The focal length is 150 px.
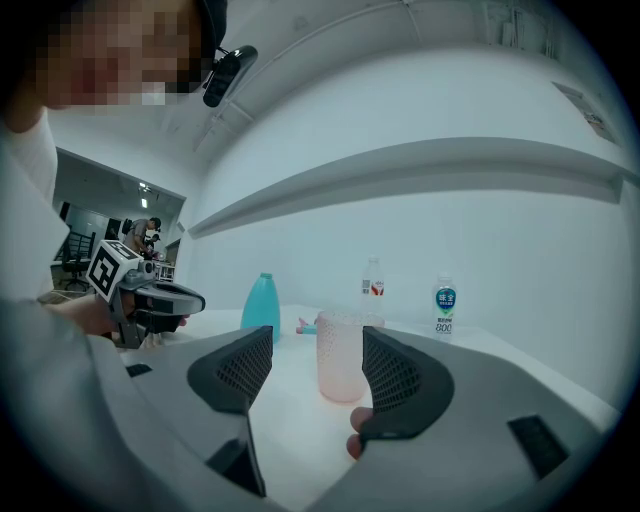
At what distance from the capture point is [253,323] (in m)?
0.27

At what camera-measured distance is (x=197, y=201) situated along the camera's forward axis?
2.32m

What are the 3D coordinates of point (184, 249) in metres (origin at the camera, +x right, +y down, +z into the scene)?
(-2.504, -0.081, 2.264)

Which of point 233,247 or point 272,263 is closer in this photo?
point 272,263

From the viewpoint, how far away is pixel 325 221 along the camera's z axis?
2.819ft

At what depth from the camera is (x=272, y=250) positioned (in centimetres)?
105.4

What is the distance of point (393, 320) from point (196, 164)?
4.06 meters

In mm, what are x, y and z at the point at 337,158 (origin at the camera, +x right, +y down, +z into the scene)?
(96, -493, 700)

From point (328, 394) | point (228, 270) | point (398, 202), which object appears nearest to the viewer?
point (328, 394)

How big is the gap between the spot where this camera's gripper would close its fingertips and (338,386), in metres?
0.10

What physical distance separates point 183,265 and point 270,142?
259.5 cm

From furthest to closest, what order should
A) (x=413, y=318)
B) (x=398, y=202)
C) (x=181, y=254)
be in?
(x=181, y=254) > (x=398, y=202) > (x=413, y=318)

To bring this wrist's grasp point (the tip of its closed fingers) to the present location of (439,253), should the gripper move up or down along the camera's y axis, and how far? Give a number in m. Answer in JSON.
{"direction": "up", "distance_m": 0.054}

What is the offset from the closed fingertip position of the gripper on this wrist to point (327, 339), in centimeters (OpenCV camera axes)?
(1.6, 3.7, 3.9)

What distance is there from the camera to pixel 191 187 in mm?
2366

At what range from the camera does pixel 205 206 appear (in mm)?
1842

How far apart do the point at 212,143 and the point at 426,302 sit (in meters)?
3.81

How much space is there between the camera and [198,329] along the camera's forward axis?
258 millimetres

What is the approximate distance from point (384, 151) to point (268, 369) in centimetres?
82.1

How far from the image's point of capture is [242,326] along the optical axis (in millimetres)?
274

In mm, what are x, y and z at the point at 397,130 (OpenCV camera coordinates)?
(372, -585, 548)

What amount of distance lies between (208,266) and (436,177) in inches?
91.28

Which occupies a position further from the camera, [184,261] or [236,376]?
[184,261]

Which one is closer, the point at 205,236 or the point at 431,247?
the point at 431,247

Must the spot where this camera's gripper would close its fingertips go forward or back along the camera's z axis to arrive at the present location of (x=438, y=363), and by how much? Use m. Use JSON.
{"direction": "back", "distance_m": 0.065}

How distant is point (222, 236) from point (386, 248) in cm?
173.0

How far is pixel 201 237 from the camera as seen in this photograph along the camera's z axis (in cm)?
207.7
